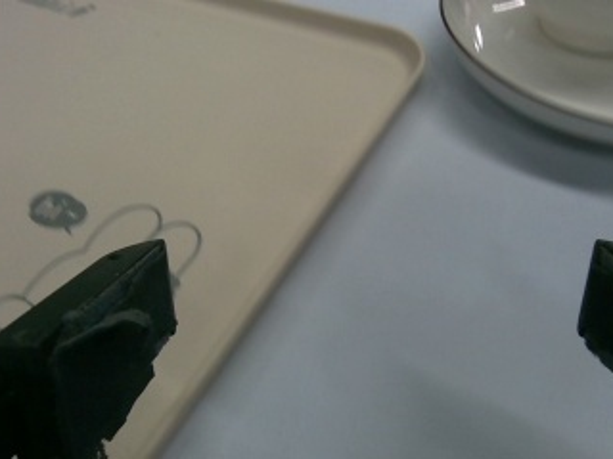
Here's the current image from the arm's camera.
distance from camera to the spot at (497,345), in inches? about 5.6 inches
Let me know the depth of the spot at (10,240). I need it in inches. about 7.6 inches
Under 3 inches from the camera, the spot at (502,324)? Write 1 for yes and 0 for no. 0
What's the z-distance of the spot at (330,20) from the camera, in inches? about 10.1 inches
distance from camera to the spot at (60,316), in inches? about 2.5 inches
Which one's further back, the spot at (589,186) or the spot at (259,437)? the spot at (589,186)
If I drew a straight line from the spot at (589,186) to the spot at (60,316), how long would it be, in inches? about 7.8 inches
